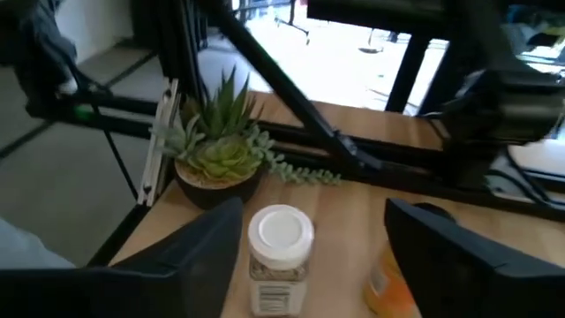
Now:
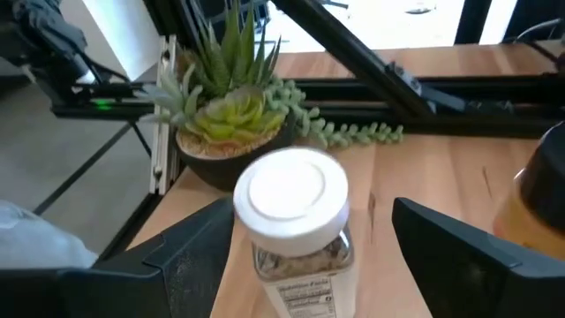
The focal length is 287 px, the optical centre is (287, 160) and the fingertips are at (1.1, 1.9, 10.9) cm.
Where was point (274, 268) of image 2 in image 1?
[261, 274]
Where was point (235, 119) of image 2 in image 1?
[228, 162]
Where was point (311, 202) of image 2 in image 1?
[293, 241]
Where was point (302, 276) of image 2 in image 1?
[275, 281]
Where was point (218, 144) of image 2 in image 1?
[214, 180]
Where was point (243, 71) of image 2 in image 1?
[234, 124]
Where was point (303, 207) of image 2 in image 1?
[288, 243]
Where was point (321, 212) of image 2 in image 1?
[298, 248]
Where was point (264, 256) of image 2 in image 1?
[257, 265]
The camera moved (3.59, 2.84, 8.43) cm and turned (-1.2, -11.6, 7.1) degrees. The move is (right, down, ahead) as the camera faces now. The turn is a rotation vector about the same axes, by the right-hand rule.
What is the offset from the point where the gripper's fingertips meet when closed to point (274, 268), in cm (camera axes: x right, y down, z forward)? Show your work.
Match in image 1: (261, 274)
Lens distortion: small
Without the rotation = (261, 274) rotated by (1.2, 11.6, -7.1) degrees = (333, 267)
Parallax in x = 333 − 274 = 59 px
Pixels from centre = 333 − 287 = 46 px
Depth = (focal length × move right − pixels from centre × move ahead) / parallax = (287 × 3.59 − 46 × 8.43) / 59 = (1030.33 − 387.78) / 59 = 642.55 / 59 = 10.9 cm
Right of the camera = (x − centre x) × depth / focal length = (274 − 287) × 10.9 / 287 = -0.5 cm
Down from the camera = (y − centre y) × depth / focal length = (268 − 160) × 10.9 / 287 = 4.1 cm
From the fingertips = (right, down, depth) − fingertips = (-0.5, 4.1, 10.9) − (1.1, 1.9, 10.9) = (-1.6, 2.2, 0.0) cm
Would the fingertips close on that exact spot? no
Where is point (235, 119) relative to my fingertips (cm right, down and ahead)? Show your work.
Match in image 1: (228, 162)
Lens distortion: small
Without the rotation = (228, 162) rotated by (1.2, 11.6, -7.1) degrees = (287, 160)
Parallax in x = 287 − 235 = 52 px
Pixels from centre = 287 − 287 = 0 px
Depth = (focal length × move right − pixels from centre × move ahead) / parallax = (287 × 3.59 − 0 × 8.43) / 52 = (1030.33 − 0) / 52 = 1030.33 / 52 = 19.8 cm
Right of the camera = (x − centre x) × depth / focal length = (235 − 287) × 19.8 / 287 = -3.6 cm
Down from the camera = (y − centre y) × depth / focal length = (119 − 160) × 19.8 / 287 = -2.8 cm
From the fingertips = (right, down, depth) − fingertips = (-3.6, -2.8, 19.8) − (1.1, 1.9, 10.9) = (-4.7, -4.7, 8.9) cm
Would the fingertips close on that exact spot? no
